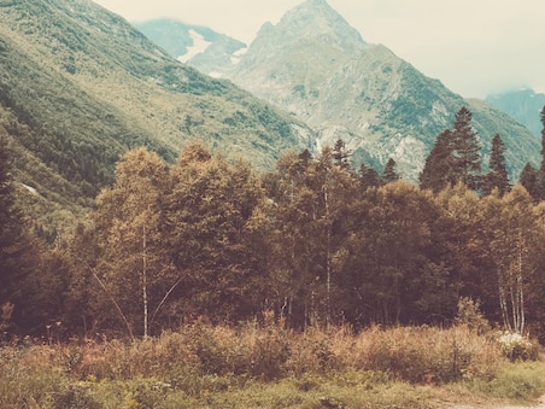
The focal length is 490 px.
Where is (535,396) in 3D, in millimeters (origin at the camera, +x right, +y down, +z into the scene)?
(8576, 6240, 15966)

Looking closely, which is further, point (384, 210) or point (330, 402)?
point (384, 210)

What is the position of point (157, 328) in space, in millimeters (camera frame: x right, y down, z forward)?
(-9600, 10359, 40764)

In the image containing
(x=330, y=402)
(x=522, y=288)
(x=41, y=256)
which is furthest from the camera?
(x=41, y=256)

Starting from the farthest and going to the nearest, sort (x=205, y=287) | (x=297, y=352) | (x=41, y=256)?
1. (x=41, y=256)
2. (x=205, y=287)
3. (x=297, y=352)

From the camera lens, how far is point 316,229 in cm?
4188

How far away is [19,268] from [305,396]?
42.4 metres

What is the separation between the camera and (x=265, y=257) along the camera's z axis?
4124 centimetres

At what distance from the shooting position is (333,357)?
1429cm

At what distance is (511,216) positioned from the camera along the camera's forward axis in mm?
45008

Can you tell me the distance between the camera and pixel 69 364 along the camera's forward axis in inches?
471

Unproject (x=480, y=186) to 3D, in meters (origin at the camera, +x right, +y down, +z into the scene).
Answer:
(30.86, -2.68, 72.36)

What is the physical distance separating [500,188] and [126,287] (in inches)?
2477

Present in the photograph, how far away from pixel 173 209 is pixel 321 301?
48.0 feet

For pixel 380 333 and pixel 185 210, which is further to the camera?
pixel 185 210

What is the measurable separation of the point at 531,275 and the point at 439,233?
909 cm

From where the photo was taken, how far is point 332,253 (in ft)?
142

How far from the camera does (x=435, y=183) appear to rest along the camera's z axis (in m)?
76.7

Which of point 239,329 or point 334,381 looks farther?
point 239,329

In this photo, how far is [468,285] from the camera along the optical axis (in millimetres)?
50217

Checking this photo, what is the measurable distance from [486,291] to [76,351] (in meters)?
46.1

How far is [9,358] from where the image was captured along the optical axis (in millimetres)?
10622

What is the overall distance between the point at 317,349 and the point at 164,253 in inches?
1029
